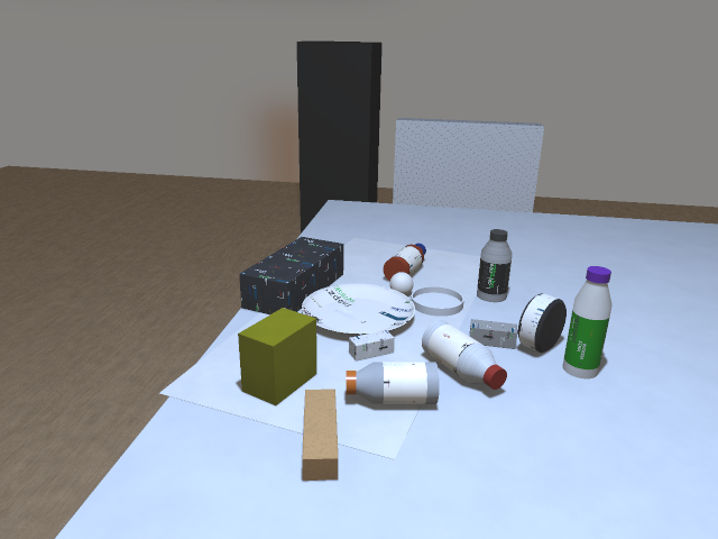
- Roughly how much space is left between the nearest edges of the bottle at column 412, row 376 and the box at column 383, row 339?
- 7.1 centimetres
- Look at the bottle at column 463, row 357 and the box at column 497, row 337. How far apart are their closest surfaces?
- 3.6 centimetres
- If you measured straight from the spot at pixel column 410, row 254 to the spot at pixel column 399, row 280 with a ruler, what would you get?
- 10.5 centimetres
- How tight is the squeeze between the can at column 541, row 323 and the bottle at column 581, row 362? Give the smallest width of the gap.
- 3.1 centimetres
